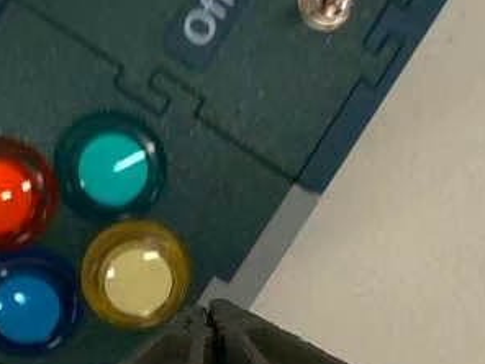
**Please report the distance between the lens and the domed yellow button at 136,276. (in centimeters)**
20.9 centimeters.

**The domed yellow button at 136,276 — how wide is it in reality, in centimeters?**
3.3 centimeters.

